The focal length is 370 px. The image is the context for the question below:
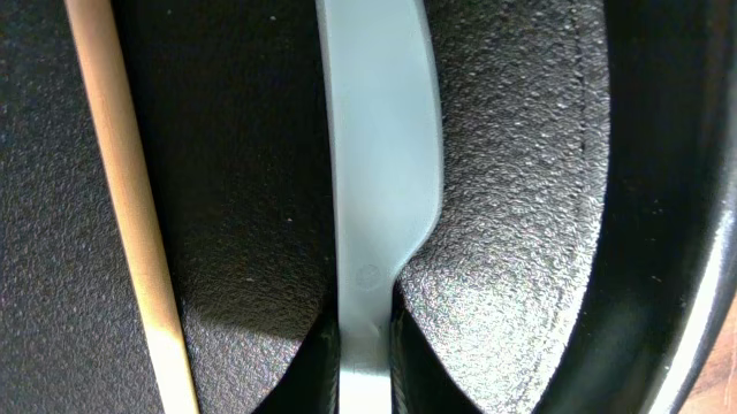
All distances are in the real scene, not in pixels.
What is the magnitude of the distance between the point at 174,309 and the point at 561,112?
102 millimetres

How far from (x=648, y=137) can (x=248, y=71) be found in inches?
3.14

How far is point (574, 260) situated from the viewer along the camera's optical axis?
0.289 ft

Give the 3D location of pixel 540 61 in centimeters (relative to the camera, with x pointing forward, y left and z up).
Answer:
(7.3, -3.4, 2.8)

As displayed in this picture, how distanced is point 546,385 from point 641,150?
67 millimetres

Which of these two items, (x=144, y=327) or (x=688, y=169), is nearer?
(x=688, y=169)

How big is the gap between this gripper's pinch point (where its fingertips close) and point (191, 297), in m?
0.046

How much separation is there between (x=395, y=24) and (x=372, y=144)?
23 mm

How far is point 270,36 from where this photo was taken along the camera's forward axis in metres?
0.072

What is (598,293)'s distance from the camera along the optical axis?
8.9cm

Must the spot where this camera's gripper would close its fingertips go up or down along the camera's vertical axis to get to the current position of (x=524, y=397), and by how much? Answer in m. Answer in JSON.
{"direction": "down", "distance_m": 0.018}

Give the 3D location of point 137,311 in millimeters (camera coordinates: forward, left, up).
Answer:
(97, 60, -28)

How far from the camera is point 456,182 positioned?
8.2 cm

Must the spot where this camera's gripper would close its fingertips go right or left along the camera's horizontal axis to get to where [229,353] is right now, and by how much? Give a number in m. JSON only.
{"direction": "left", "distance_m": 0.037}

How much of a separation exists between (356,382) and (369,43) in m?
0.079

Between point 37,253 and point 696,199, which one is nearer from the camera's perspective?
point 696,199

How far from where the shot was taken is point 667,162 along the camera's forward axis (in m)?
0.071

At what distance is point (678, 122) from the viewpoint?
6.7 centimetres

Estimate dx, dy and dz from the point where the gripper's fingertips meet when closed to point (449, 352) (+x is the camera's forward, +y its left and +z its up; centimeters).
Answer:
(0.3, -2.2, -0.4)

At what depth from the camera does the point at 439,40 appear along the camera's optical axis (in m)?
0.072

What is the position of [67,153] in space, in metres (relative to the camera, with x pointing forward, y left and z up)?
(0.083, 0.066, 0.012)

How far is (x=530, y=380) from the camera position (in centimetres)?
10.0

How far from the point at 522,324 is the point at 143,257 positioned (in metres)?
0.094

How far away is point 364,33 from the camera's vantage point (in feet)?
0.232
